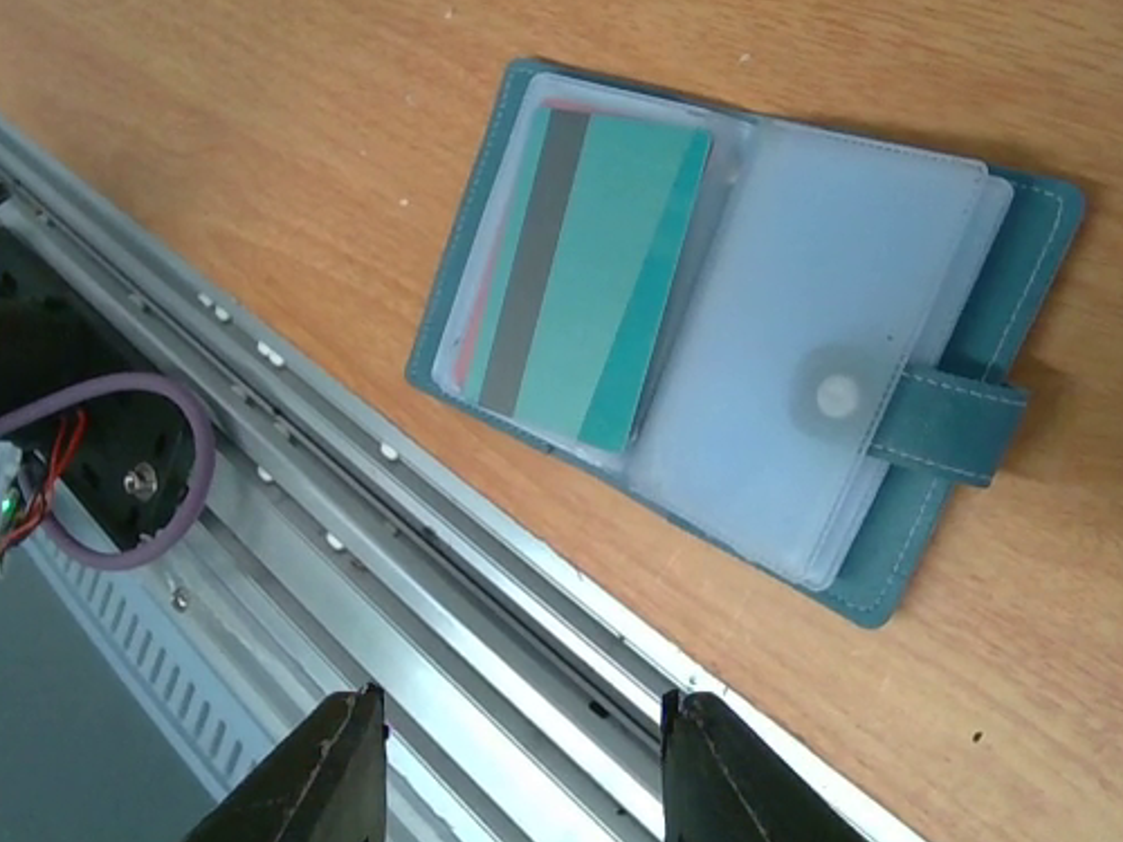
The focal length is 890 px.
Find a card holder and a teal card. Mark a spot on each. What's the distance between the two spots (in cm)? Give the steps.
Card holder: at (751, 319), depth ~ 20.7 cm
Teal card: at (560, 335), depth ~ 24.0 cm
Gap across the image ~ 4.3 cm
Depth gap = 24.0 - 20.7 = 3.3 cm
Distance = sqrt(gap across the image**2 + depth gap**2) = sqrt(4.3**2 + 3.3**2) = 5.4 cm
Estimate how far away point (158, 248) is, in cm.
37.1
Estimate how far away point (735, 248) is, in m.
0.21
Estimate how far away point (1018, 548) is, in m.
0.19
